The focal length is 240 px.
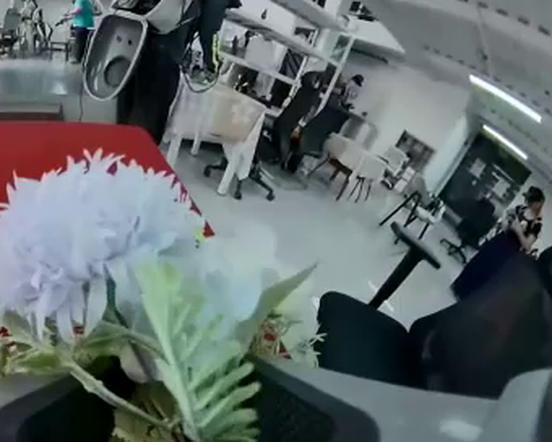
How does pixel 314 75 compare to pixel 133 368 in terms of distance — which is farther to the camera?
pixel 314 75

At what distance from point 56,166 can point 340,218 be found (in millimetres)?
2790

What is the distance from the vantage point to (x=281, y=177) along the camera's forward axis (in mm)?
2938

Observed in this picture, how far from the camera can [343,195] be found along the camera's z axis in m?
3.538

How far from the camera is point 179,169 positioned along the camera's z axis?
2019mm

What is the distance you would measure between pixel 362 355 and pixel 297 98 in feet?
6.278

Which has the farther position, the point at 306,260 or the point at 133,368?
the point at 306,260

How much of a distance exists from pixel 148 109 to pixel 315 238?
5.317ft

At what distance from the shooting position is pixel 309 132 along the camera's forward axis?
8.116 ft

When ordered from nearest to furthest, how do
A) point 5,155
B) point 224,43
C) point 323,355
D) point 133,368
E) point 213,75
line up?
point 133,368, point 5,155, point 323,355, point 213,75, point 224,43

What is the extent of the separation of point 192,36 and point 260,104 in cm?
63.8

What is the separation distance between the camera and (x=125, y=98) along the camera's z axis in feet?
3.490

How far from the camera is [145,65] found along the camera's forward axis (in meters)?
0.978

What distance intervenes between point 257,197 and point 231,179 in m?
0.373

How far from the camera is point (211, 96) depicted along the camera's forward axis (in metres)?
1.393

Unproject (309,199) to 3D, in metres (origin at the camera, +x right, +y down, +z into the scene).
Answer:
(0.365, -0.239, 2.824)

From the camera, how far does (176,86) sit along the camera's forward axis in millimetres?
1145

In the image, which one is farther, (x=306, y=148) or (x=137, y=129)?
(x=306, y=148)

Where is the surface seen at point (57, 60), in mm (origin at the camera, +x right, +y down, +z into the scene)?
(-3898, -3385, 3089)

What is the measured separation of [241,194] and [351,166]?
161.1 centimetres

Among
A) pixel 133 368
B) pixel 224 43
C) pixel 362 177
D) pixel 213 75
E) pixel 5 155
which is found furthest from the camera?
pixel 362 177

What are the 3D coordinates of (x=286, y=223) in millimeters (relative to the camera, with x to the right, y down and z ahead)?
(89, 20, 2130)

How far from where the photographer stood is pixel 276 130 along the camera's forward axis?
84.56 inches
